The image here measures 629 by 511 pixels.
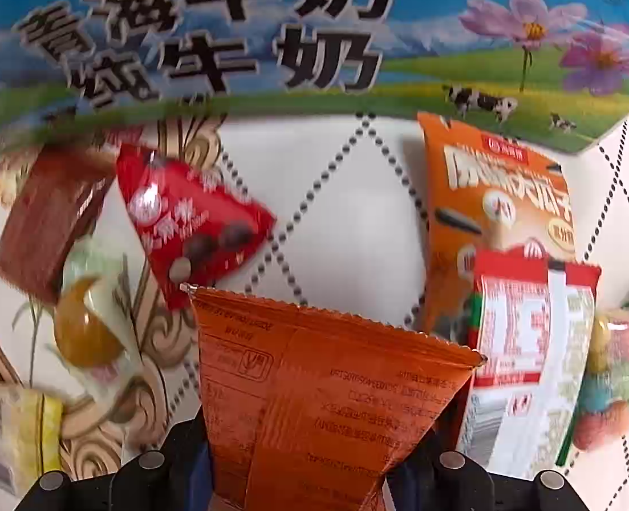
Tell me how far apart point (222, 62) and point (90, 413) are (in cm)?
16.2

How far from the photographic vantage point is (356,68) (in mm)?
112

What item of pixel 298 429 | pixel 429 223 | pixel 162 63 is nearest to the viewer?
pixel 298 429

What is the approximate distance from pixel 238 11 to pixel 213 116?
62 mm

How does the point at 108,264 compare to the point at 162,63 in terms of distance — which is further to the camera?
the point at 108,264

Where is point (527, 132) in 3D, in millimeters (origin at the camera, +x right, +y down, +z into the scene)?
(95, -59, 131)

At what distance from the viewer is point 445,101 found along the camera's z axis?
0.124 metres

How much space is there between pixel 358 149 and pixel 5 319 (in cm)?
20.7

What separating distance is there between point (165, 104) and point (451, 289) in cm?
13.4

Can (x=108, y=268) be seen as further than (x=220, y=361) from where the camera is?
Yes

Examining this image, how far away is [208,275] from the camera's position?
0.417 ft

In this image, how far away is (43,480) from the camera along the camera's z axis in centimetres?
5.2

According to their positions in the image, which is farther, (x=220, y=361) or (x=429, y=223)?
(x=429, y=223)

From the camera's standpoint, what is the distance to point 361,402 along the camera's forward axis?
74 millimetres

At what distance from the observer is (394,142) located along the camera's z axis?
0.137m

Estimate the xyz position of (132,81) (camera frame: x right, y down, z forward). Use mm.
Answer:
(-67, -68, 109)

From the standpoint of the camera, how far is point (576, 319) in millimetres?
110

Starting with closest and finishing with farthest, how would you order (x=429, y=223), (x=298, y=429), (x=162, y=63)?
(x=298, y=429) < (x=162, y=63) < (x=429, y=223)

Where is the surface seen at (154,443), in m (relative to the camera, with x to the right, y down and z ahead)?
(-0.070, 0.080, 0.126)

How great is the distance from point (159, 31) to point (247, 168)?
2.63 inches

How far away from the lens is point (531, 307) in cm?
10.8

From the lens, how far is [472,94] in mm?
117

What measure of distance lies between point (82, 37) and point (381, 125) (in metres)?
0.118
